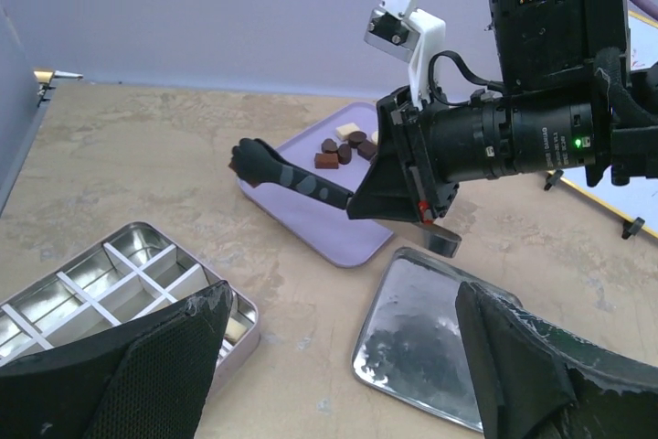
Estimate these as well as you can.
How far must the end effector move forward until its tips are level with the compartmented silver tin at pixel (134, 273)? In centimetres, please.
Answer: 14.0 cm
If the gripper moves 50 cm in the direction it points, is it still short of the lilac tray at pixel (344, 240), or not? (yes/no)
Answer: No
If the gripper were to line up with the lilac tray at pixel (344, 240), would it shift left or right?
Answer: Left
With respect to the gripper, is the compartmented silver tin at pixel (134, 273) located on the left or on the right?
Answer: Left
